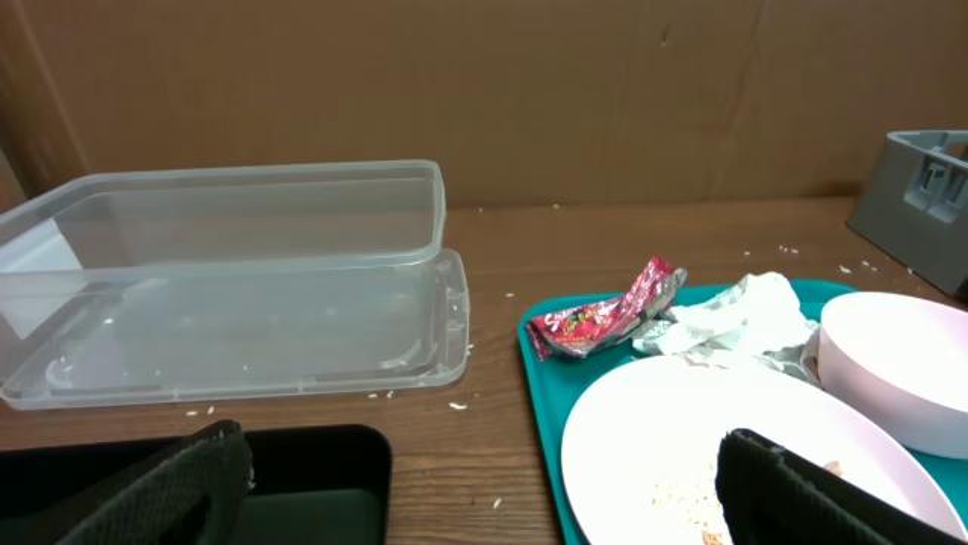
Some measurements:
If the gripper moved left, as seen from its wrist camera, would that carry it toward the red snack wrapper?
No
If the camera pans steadily, which direction, right or left, makes the white bowl at (x=893, y=358) drop out of view soonest?
Left
Coming at the red snack wrapper from the side nearest the gripper: is that from the left or right in the image?
Left
